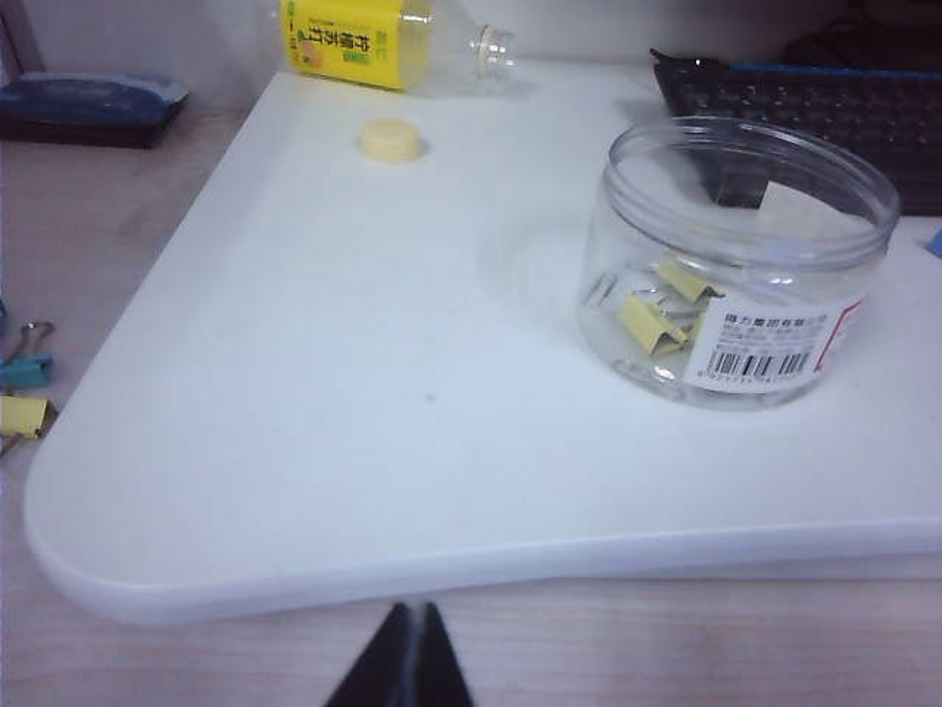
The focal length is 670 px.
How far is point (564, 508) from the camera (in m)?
0.204
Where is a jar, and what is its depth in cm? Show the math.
Location: (741, 234)
Edge pixels: (590, 228), (861, 299)
Apparent size = sqrt((861 - 590)^2 + (299 - 228)^2) = 280 px
Actual size: about 9.2 cm
Distance from the camera = focal length * actual size / apparent size = 670 * 9.2 / 280 = 22.0 cm
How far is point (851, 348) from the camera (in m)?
0.270
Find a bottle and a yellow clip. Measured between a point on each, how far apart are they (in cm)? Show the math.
Bottle: pixel (401, 44), depth: about 43.6 cm
Yellow clip: pixel (658, 335), depth: about 23.2 cm
Gap across the image: about 22.6 cm
Depth gap = 43.6 - 23.2 = 20.4 cm
Straight-line distance = sqrt(gap across the image^2 + depth gap^2) = sqrt(22.6^2 + 20.4^2) = 30.4 cm
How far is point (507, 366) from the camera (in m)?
0.252
